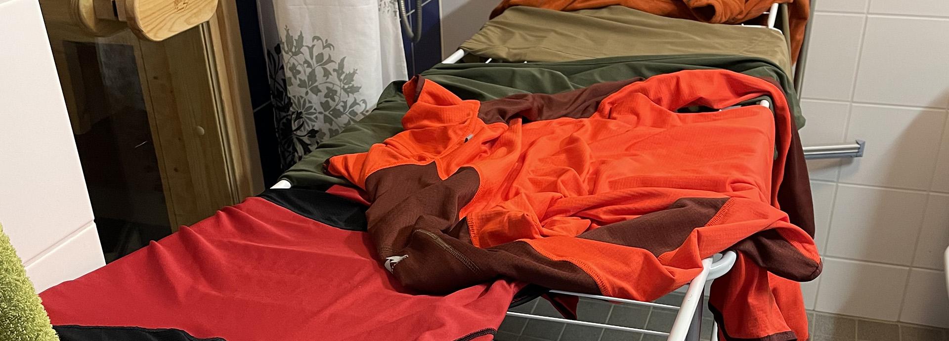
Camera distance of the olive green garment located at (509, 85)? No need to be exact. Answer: 126 centimeters
